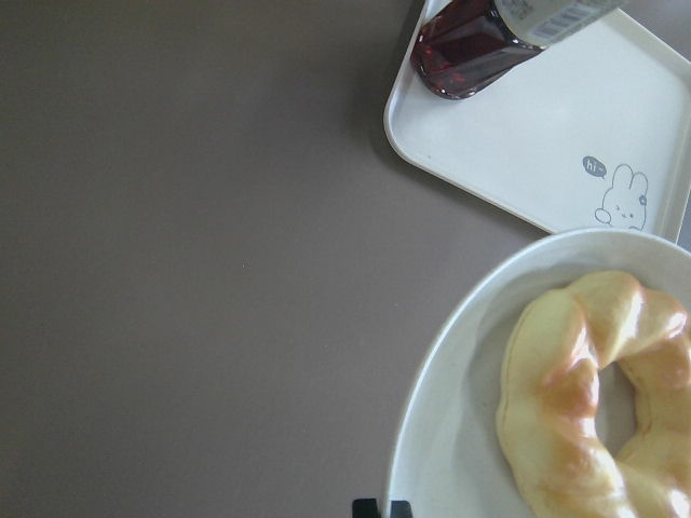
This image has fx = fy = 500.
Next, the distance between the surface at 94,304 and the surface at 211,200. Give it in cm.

It comes to 9.6 cm.

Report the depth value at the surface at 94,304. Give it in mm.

The depth is 304 mm.

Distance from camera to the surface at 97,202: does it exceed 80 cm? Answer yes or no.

no

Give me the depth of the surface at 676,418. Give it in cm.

Close to 19.7 cm.

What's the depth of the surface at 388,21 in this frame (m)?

The depth is 0.379 m.

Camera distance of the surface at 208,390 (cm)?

I'd say 32.5 cm.

